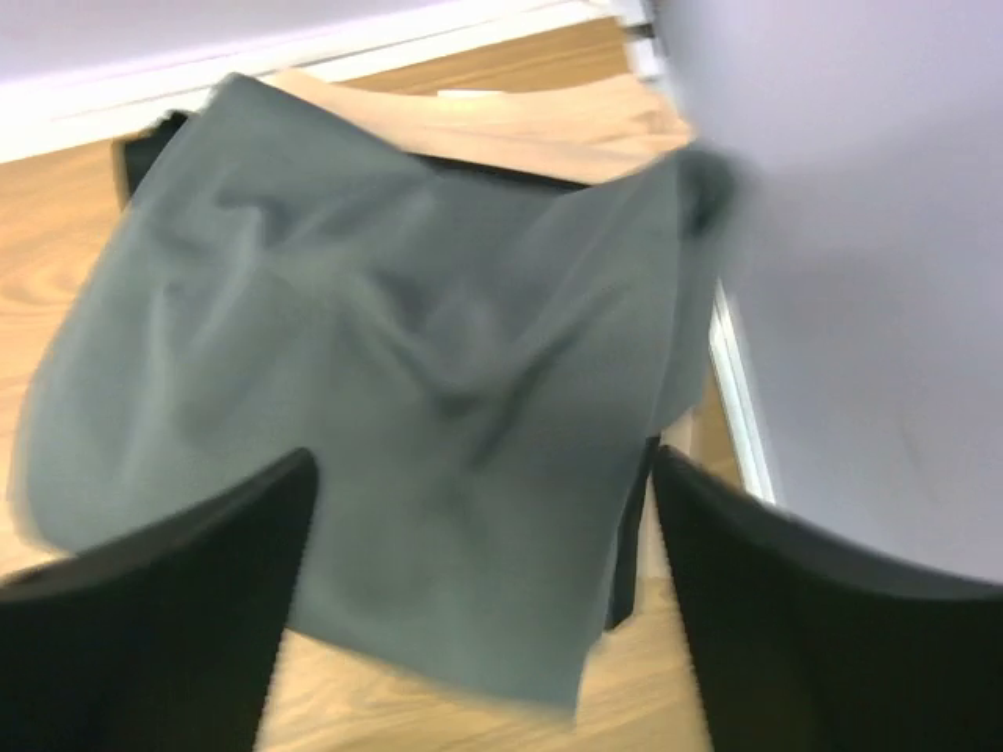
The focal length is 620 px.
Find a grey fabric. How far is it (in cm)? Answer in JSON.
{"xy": [458, 329], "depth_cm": 26.2}
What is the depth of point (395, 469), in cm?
25.7
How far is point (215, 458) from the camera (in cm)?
24.0
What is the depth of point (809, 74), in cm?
24.8
